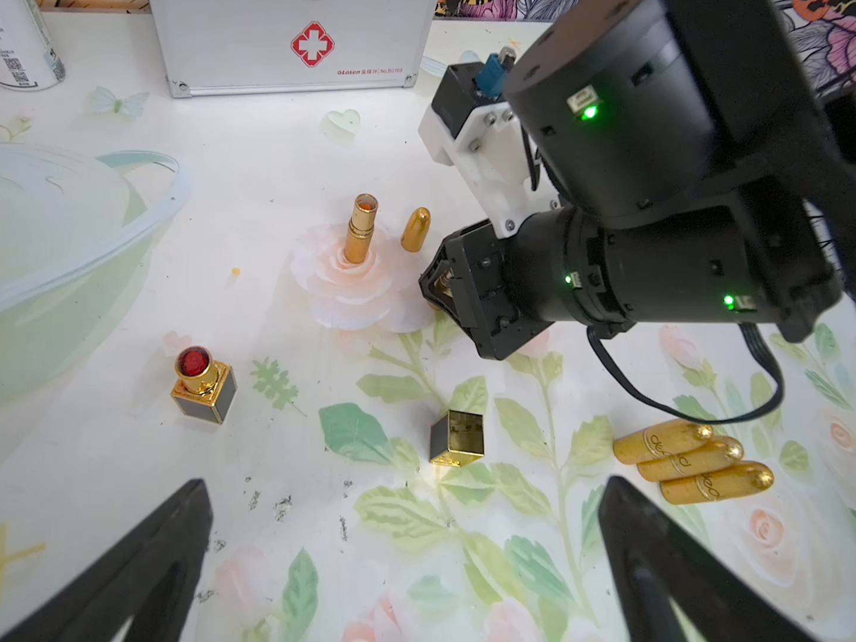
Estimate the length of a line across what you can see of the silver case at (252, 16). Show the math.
Real size ≈ 24.7 cm
Edge pixels: (153, 16), (432, 16)
Size in the image = 432 - 153 = 279 px
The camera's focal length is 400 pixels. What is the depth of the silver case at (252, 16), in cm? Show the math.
Depth = focal length · real size / size in the image = 400 · 24.7 / 279 = 35.4 cm
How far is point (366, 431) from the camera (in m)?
0.260
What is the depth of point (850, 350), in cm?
43.4
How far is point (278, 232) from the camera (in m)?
0.319
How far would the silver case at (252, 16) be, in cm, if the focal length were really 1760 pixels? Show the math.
Depth = focal length · real size / size in the image = 1760 · 24.7 / 279 = 155.8 cm
